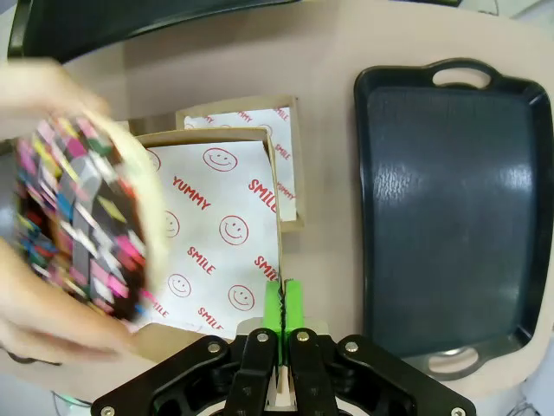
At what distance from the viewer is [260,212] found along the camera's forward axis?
0.447ft

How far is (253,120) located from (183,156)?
0.212m

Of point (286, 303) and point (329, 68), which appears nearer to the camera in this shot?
point (286, 303)

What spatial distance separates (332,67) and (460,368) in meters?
0.443

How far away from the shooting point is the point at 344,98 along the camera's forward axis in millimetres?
337

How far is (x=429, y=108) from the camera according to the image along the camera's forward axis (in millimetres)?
327

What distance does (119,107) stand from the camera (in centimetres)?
35.4

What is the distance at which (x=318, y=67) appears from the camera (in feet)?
1.091

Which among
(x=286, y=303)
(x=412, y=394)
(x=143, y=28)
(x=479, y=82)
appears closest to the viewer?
(x=412, y=394)

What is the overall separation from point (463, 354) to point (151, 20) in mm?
547

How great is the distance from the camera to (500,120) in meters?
0.321

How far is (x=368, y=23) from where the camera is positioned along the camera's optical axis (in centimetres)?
31.8

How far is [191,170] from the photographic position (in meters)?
0.144

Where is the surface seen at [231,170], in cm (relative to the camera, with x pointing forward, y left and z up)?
(13.7, 2.1, 2.0)

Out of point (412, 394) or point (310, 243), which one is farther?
point (310, 243)

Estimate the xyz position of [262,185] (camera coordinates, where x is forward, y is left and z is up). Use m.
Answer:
(0.134, 0.007, 0.013)

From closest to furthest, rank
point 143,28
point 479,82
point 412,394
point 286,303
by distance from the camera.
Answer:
point 412,394
point 286,303
point 143,28
point 479,82

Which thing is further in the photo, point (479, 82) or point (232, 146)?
point (479, 82)

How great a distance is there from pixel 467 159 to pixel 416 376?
1.110ft

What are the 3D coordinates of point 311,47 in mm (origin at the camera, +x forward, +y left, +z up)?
(329, -39, 195)

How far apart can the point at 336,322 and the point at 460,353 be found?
0.664 ft

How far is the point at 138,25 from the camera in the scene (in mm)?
207

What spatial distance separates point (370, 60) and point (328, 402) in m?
0.357
